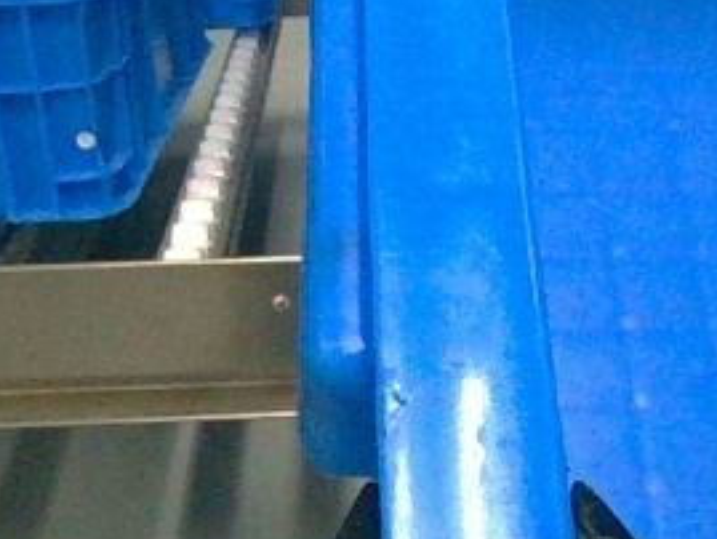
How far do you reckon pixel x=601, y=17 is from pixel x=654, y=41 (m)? Close to 0.017 m.
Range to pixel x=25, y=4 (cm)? Somewhere near 59.0 cm.
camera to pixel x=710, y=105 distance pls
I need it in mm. I'd say 300 mm.
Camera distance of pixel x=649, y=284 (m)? The camera is 0.268 m from pixel x=649, y=284.
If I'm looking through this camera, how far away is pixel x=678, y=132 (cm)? I'd say 29.4 cm.
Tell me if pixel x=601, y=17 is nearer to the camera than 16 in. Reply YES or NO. YES
